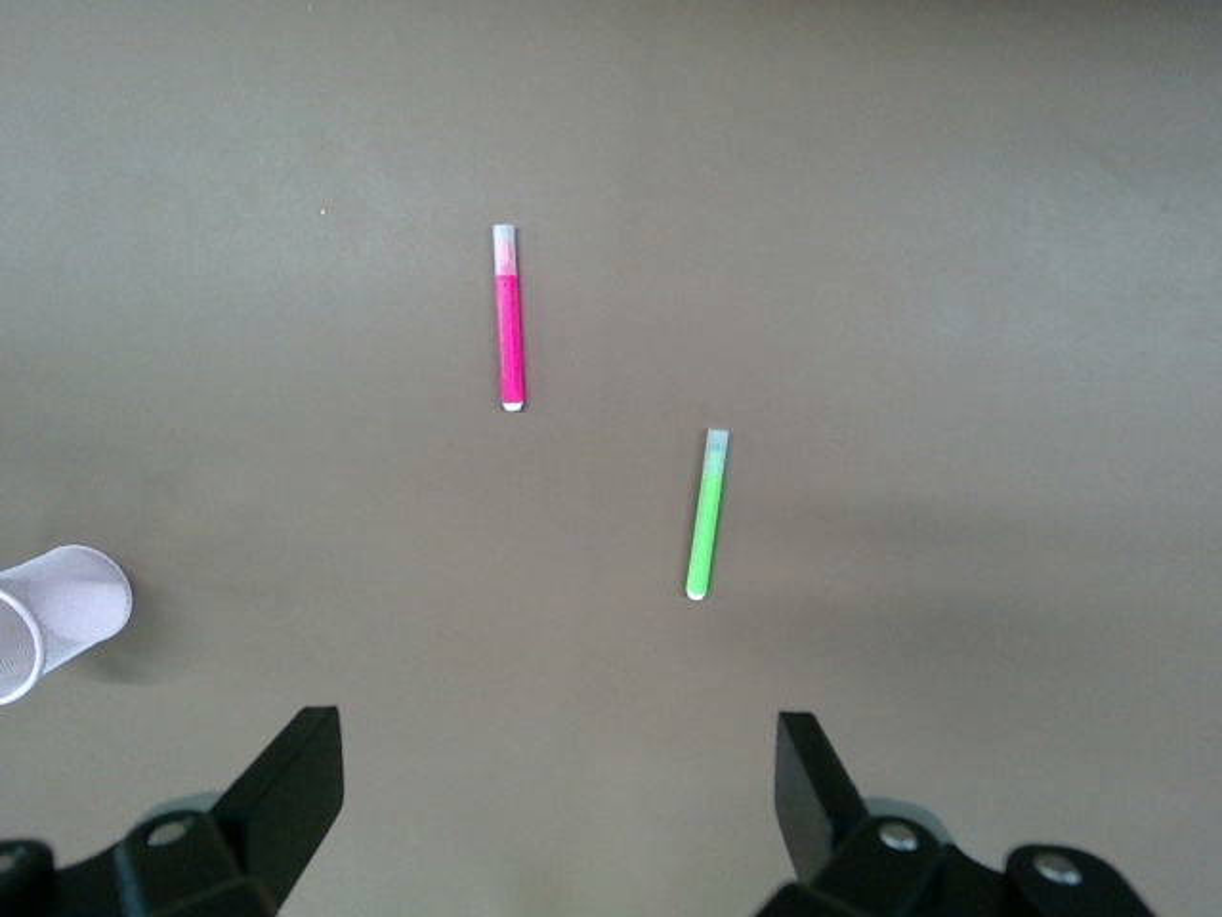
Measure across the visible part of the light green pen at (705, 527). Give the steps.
Real size ≈ 13.5 cm
Endpoints: (695, 601), (719, 428)
Apparent size = √((719 - 695)² + (601 - 428)²) = 175 px
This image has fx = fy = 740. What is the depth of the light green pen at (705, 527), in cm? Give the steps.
Distance from the camera = focal length × real size / apparent size = 740 × 13.5 / 175 = 57.1 cm
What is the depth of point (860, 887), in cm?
9.5
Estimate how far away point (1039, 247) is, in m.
0.53
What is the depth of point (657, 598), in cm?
58.1
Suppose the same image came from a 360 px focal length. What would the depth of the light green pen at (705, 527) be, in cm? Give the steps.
Distance from the camera = focal length × real size / apparent size = 360 × 13.5 / 175 = 27.8 cm
